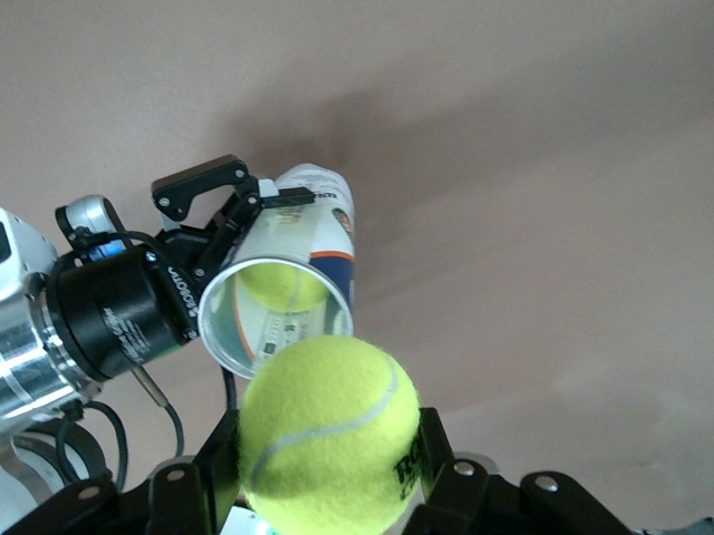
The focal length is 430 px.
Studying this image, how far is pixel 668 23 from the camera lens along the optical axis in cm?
31.7

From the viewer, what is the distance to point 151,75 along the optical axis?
1.269 feet

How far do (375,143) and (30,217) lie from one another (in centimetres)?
40.8

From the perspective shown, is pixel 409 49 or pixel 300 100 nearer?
pixel 409 49

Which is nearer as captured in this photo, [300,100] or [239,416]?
[239,416]

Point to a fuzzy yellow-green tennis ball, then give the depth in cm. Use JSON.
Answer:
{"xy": [328, 437], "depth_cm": 12.1}

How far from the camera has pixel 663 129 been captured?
1.164 feet

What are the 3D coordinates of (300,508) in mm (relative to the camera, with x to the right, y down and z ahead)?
(-17, 67, 120)

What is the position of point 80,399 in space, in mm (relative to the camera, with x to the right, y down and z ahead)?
(-167, 78, 257)

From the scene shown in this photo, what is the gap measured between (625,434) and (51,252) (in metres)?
0.648

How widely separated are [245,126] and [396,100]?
14.1cm

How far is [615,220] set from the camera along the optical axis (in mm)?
400

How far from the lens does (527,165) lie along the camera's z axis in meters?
0.386

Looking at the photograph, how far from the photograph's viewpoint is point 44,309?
0.239 metres

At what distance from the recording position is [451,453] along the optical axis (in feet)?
0.410

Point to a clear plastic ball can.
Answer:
(283,312)

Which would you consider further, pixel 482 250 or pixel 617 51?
pixel 482 250

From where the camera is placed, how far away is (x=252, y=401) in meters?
0.137

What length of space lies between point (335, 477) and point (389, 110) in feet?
1.071
